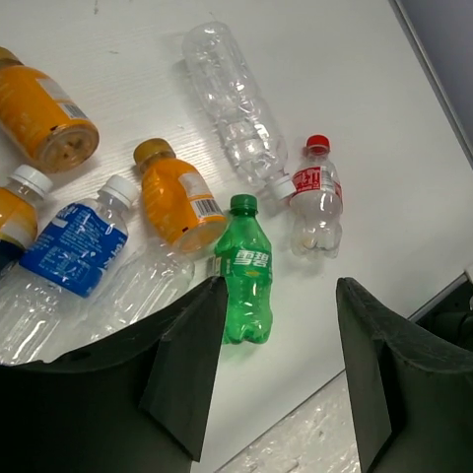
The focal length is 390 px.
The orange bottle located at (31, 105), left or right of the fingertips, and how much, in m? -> left by 0.216
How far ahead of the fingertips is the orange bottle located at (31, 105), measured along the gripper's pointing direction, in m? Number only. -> 0.211
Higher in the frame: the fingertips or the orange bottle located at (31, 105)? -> the orange bottle located at (31, 105)
